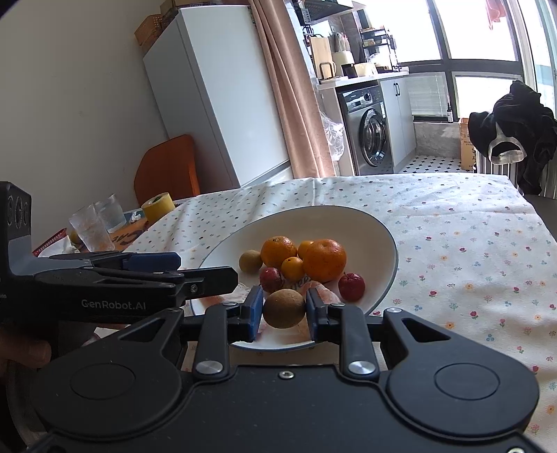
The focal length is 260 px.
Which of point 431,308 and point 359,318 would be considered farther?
point 431,308

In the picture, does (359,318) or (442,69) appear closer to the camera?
(359,318)

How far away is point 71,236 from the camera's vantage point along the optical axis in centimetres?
62.1

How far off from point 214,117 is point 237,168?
0.792 ft

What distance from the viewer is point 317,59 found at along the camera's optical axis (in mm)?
1409

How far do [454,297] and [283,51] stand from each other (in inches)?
49.96

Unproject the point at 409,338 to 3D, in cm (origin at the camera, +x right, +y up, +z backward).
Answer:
(3.6, -3.2, -6.6)

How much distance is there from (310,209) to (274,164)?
93.7 cm

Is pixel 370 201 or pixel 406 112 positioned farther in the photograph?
pixel 406 112

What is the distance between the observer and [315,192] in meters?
0.47

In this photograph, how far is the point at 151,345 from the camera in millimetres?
61

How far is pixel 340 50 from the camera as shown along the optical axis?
6.629ft

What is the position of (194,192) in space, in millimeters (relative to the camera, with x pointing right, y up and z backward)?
(-401, 161, -1084)

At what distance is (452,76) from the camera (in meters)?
1.81

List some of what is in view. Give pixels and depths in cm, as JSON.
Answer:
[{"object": "small round brown fruit", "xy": [284, 308], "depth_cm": 12.3}]

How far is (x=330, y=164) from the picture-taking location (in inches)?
53.85

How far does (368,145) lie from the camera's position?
173.4 cm

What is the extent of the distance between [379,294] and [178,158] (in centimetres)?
116.5
